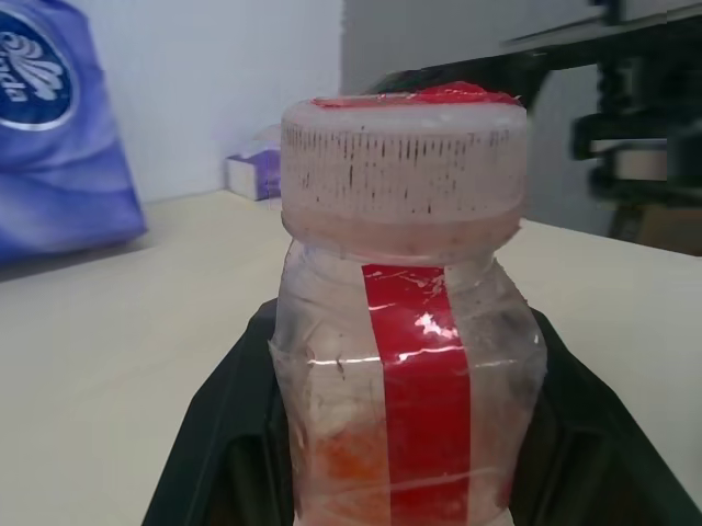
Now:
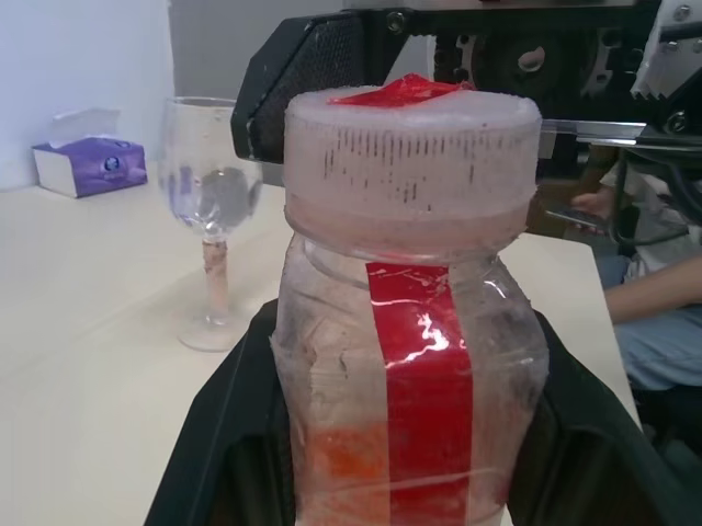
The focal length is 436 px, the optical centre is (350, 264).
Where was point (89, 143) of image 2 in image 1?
[268, 154]
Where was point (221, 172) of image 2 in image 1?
hidden
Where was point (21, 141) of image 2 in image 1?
[219, 153]
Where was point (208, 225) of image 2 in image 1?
hidden
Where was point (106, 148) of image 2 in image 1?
hidden
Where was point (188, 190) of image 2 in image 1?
hidden
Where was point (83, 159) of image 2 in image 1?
[263, 167]
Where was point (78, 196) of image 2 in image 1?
[257, 199]
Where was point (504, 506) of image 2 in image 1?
on the gripper
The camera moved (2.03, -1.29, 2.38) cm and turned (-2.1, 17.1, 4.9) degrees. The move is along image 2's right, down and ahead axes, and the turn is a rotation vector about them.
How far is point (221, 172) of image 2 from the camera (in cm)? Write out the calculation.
In image 1: hidden, so can't triangulate
Depth by eye ~ 27.7 cm
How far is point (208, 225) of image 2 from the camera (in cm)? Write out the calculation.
In image 1: hidden, so can't triangulate
Depth by eye ~ 29.4 cm
